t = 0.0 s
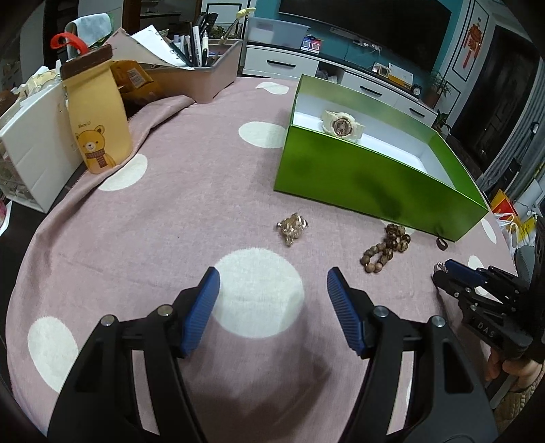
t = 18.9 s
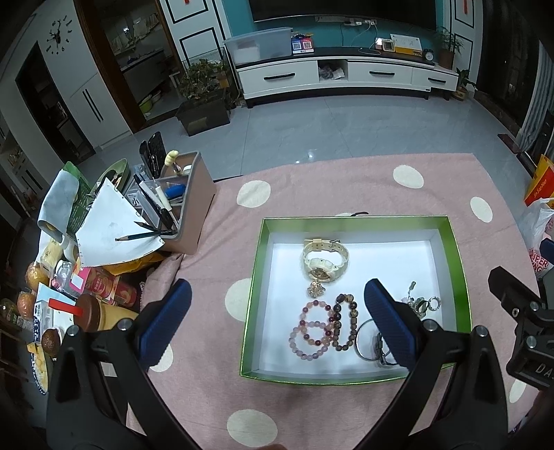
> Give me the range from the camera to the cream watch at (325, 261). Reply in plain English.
Looks like 271 millimetres.
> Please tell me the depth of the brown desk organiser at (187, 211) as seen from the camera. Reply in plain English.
It's about 339 millimetres away.
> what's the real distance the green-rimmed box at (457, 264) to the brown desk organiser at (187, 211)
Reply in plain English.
My estimate is 423 millimetres.
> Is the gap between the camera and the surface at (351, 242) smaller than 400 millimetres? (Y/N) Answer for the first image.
Y
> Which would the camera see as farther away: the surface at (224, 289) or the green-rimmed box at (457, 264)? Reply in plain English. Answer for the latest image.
The surface at (224, 289), it's more distant.
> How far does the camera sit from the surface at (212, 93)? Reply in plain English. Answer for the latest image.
Looks like 1430 millimetres.
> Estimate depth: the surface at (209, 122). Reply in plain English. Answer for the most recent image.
Roughly 1469 millimetres from the viewpoint.
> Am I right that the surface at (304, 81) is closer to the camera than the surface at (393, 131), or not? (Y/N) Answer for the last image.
N
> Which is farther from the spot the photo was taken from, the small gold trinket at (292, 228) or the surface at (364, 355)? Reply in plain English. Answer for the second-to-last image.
The small gold trinket at (292, 228), by depth.
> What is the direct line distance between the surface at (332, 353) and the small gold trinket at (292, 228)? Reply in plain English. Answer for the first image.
The distance is about 103 millimetres.
